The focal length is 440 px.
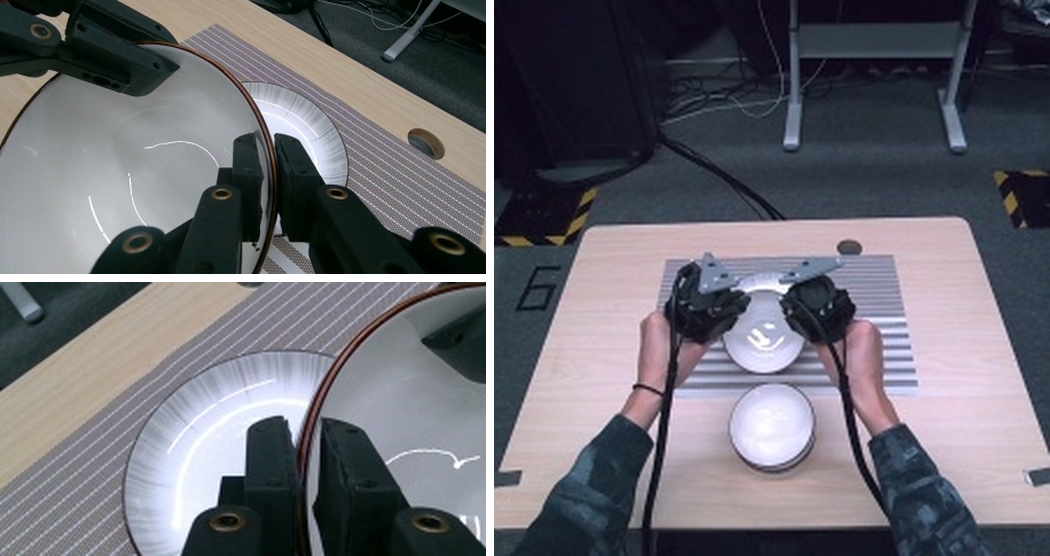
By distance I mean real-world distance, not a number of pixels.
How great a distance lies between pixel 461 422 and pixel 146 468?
8.11 inches

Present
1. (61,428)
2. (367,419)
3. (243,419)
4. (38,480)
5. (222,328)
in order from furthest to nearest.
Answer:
(222,328) → (61,428) → (38,480) → (243,419) → (367,419)

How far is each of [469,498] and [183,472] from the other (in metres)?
0.195

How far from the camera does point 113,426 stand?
0.353 metres

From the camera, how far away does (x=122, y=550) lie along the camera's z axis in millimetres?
287

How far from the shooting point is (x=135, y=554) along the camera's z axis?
0.929 ft

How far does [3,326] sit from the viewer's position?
1.646 m

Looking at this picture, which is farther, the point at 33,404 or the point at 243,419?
the point at 33,404

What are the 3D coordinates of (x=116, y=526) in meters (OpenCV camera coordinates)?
(-0.086, 0.074, 0.298)

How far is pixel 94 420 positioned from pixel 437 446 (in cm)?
28.6

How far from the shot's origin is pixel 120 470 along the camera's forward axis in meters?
0.325

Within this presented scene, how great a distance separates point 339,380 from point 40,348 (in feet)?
5.241

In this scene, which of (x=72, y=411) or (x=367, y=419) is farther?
(x=72, y=411)

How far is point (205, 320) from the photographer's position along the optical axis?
40.3 centimetres

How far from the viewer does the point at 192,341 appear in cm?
39.1

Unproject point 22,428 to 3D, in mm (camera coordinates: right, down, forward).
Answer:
(-186, 9, 378)

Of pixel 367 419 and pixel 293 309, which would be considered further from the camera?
pixel 293 309

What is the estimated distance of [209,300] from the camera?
419mm

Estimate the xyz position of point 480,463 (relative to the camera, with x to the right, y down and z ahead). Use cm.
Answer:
(8.2, 1.5, 14.5)

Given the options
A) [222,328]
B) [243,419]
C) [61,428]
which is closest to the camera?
[243,419]

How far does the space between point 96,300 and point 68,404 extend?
135.5 centimetres

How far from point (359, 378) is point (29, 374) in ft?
1.274

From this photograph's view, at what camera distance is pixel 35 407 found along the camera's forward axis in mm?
391
